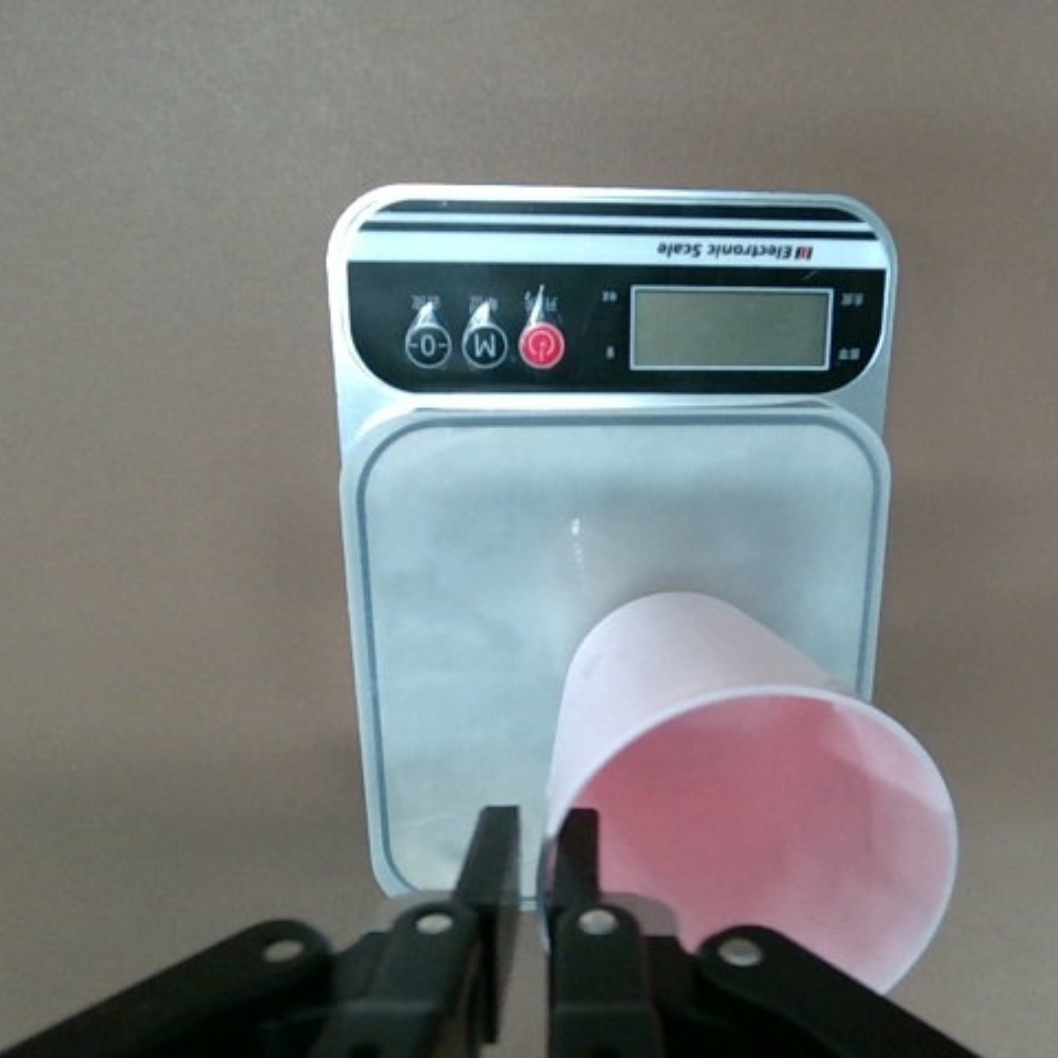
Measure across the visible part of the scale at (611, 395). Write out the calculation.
Real size: about 14.5 cm
Edge pixels: (344, 540), (884, 540)
Size in pixels = 884 - 344 = 540 px
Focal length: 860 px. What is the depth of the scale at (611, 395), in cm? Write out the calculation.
Distance = focal length * real size / size in pixels = 860 * 14.5 / 540 = 23.1 cm
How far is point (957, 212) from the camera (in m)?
0.24
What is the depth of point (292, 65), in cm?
21.6
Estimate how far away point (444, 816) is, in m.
0.24
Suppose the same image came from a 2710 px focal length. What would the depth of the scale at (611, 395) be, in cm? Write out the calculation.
Distance = focal length * real size / size in pixels = 2710 * 14.5 / 540 = 72.8 cm
